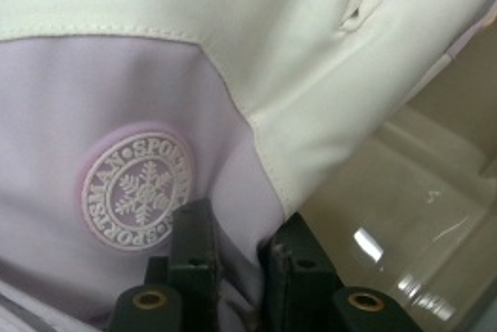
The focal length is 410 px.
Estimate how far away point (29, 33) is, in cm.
7.1
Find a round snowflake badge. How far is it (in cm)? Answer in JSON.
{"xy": [137, 190], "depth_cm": 8.4}
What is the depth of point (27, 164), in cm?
8.0
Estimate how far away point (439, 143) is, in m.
0.197
